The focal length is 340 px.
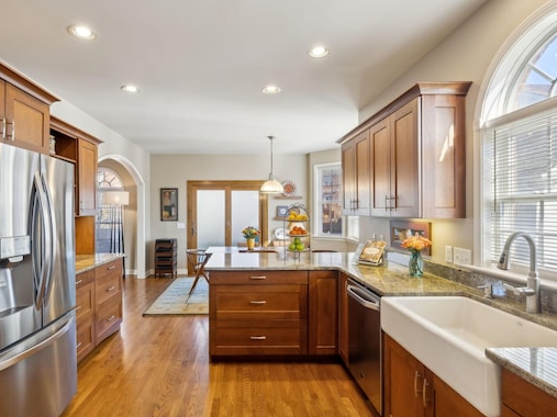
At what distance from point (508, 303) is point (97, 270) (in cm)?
319

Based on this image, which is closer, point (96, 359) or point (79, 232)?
point (96, 359)

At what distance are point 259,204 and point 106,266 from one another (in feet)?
14.3

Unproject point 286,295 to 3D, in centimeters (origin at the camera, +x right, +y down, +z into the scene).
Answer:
(6, 77, 294)

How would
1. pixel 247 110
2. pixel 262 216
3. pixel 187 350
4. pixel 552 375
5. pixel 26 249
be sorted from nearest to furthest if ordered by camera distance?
pixel 552 375, pixel 26 249, pixel 187 350, pixel 247 110, pixel 262 216

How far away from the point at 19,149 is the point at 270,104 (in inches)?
110

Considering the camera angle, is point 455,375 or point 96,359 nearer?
point 455,375

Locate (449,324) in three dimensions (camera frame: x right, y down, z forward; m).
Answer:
(1.02, 0.70, 2.10)

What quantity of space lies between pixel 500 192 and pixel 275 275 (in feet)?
5.64

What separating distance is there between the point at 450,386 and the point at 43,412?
2.16 m

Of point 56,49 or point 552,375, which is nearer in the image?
point 552,375

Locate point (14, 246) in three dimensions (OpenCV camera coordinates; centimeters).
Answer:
(-136, 20, 163)

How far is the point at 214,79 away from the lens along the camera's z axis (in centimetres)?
317

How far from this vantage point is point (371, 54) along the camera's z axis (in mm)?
2769

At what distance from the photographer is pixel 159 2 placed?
198 cm

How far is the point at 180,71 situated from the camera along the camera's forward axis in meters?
2.96

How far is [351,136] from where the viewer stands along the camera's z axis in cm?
367

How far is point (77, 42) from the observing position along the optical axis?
7.82 ft

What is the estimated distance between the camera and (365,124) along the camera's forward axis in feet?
10.8

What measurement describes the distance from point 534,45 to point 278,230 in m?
5.68

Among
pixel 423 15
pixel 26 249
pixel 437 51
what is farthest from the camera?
pixel 437 51

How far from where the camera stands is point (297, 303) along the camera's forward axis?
9.68 feet

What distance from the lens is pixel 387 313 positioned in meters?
1.99
